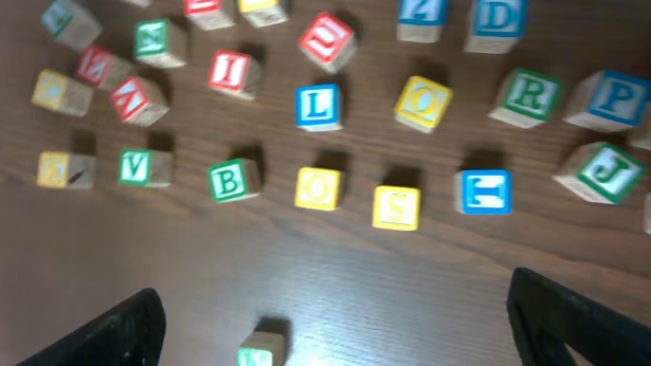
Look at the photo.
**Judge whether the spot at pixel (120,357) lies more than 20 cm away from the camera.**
no

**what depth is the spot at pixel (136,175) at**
approx. 29.1 cm

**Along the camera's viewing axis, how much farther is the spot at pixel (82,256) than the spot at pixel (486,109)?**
approx. 7.6 cm

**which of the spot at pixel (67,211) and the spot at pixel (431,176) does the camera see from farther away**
the spot at pixel (67,211)

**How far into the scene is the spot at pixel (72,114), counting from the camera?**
approx. 34.1 cm

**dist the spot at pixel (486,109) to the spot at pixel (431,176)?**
approx. 6.5 cm

